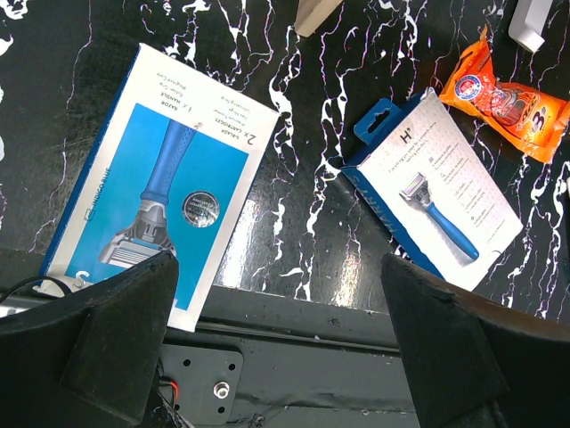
Prompt: On a round trip from its current spot to the orange packet @ x=531, y=118 and back, does the gripper's outbound leg head left in the camera view? Answer in JSON.
Response: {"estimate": "no"}

Prompt: Which of the orange packet @ x=531, y=118 or the razor @ x=416, y=192 leaves more empty space between itself and the top of the image? Answer in JSON.
Response: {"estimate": "the razor"}

Prompt: Is it wrong to say that the razor @ x=416, y=192 sits right of the orange packet @ x=531, y=118 from the camera's point of view? Answer in JSON.
Response: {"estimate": "yes"}

